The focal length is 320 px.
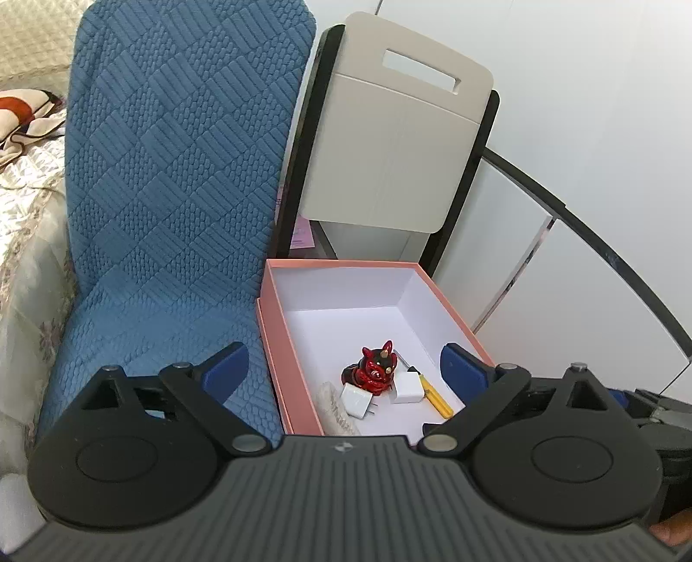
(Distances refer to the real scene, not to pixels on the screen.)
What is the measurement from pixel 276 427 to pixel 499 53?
0.874 metres

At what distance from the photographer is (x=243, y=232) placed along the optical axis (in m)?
0.499

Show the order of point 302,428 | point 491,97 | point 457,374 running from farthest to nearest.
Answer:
point 491,97, point 302,428, point 457,374

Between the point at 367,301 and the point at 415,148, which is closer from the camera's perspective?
the point at 415,148

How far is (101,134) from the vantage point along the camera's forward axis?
1.098 feet

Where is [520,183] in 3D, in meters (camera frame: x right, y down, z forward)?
(0.347, -0.174, 0.555)

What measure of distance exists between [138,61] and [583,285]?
760mm

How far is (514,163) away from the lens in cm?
56.8

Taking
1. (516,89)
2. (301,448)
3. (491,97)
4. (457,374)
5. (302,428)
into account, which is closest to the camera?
(301,448)

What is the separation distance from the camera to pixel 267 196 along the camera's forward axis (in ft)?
1.556

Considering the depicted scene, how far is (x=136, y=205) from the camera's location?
0.419m

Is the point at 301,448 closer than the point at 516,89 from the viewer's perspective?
Yes

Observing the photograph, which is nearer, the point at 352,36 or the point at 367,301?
the point at 352,36

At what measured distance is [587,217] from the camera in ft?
1.394

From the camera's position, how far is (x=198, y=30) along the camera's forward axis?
303 mm

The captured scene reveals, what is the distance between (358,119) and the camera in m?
0.447

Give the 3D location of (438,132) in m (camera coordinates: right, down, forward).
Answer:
(0.160, -0.239, 0.502)

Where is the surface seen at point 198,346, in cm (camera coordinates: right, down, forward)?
(-23.7, 12.1, 47.4)

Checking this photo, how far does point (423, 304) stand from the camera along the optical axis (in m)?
0.621

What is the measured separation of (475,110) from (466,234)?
28.1 cm

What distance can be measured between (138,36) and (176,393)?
46.7 centimetres

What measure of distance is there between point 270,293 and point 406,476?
44.7 centimetres

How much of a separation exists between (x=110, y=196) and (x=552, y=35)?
2.861ft
